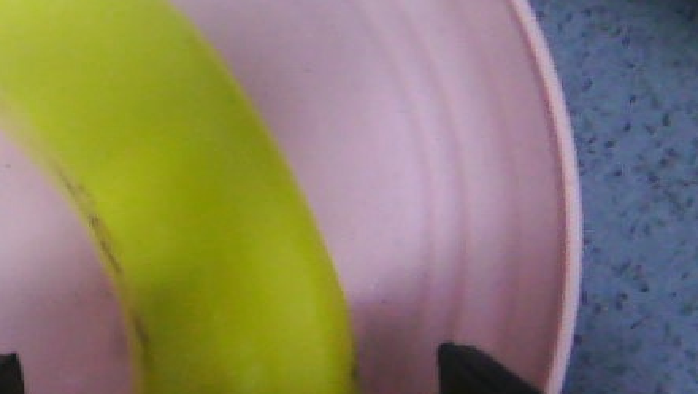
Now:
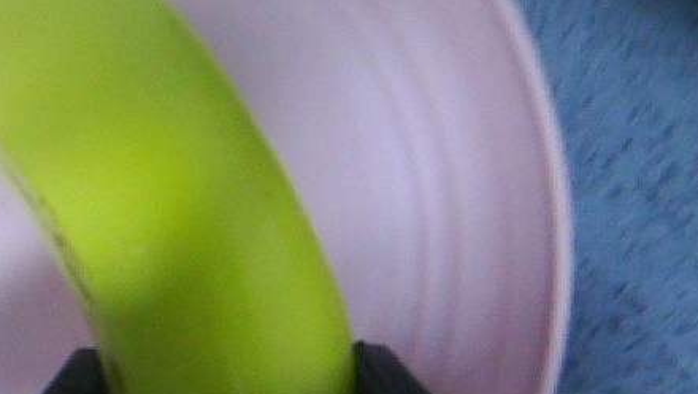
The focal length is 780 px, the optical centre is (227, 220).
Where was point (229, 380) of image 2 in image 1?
moved
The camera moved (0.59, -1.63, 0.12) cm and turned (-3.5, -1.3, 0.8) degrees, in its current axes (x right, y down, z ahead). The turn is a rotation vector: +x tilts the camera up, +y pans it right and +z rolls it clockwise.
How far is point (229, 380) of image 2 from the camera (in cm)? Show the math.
In image 1: it moved, so can't triangulate
Estimated depth: about 9.4 cm
